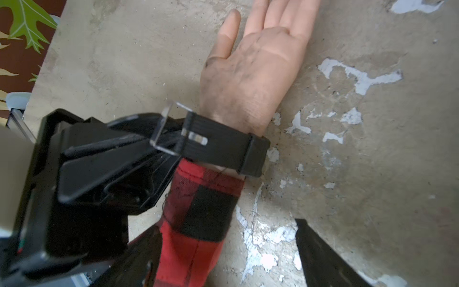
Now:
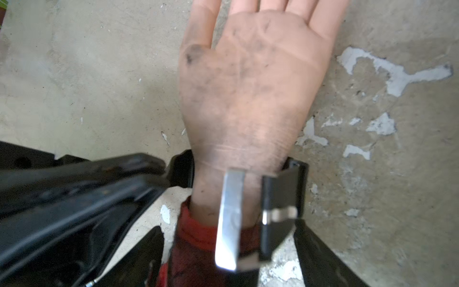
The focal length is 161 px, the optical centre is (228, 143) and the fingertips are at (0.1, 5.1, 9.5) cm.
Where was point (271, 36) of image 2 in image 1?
[260, 43]
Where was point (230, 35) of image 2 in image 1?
[237, 49]
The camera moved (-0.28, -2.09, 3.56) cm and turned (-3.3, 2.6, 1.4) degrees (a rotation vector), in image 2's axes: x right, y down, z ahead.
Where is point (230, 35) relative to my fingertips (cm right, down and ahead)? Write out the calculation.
In image 1: (237, 49)
Lens distortion: small
Corrected for the turn = (237, 49) rotated by (3.3, -2.6, -1.4) degrees = (227, 36)
Shift in x = 227 − 230 = -3 px, too small to triangulate
Depth by eye ≈ 9.8 cm
Right of the camera ≈ 0.1 cm
Down from the camera ≈ -6.1 cm
From the fingertips = (right, down, depth) − fingertips = (0.1, -6.1, 9.8) − (0.1, 5.1, 9.5) = (0.0, -11.2, 0.3) cm
Between the fingers? no
